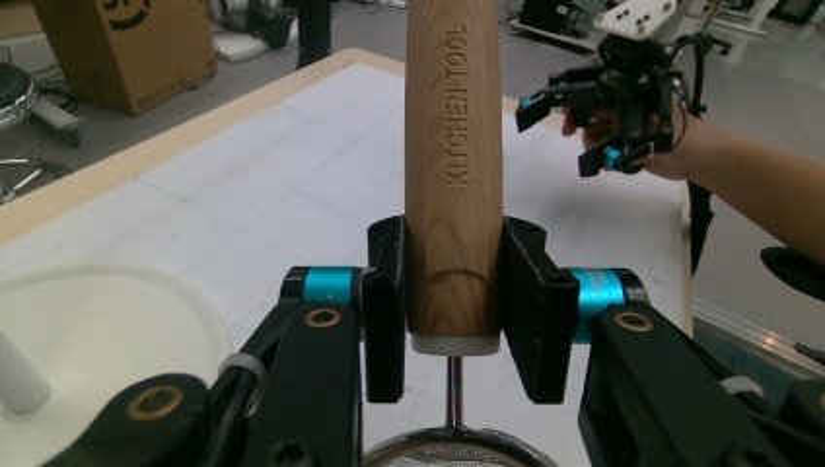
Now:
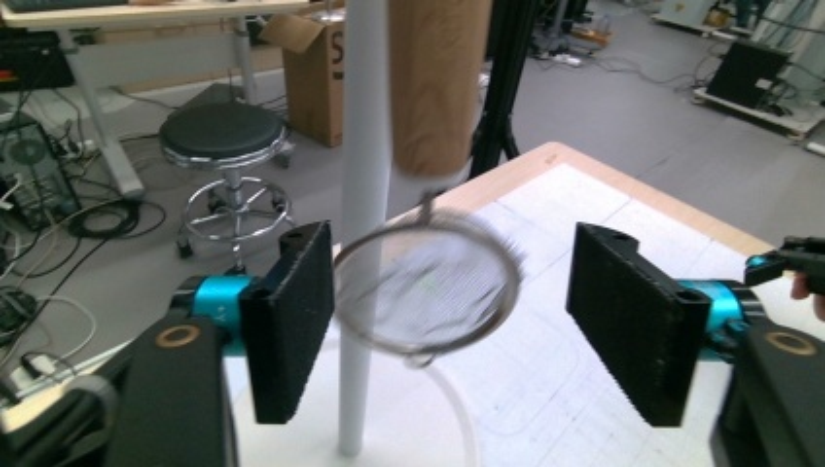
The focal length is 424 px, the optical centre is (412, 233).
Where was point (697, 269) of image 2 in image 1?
hidden
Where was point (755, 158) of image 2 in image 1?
hidden
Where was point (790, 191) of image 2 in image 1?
hidden
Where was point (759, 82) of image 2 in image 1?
[559, 8]
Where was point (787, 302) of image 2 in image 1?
[570, 154]
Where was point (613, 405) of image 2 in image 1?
hidden
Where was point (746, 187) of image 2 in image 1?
hidden
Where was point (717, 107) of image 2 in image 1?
[530, 36]
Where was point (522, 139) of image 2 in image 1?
hidden
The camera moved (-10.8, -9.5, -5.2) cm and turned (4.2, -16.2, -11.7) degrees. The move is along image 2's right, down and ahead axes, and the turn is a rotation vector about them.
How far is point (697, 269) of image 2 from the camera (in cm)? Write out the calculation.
Same point in image 1: hidden, so can't triangulate
Estimated depth ≈ 56.6 cm
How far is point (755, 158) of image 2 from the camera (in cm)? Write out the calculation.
Same point in image 1: hidden, so can't triangulate
Estimated depth ≈ 243.1 cm
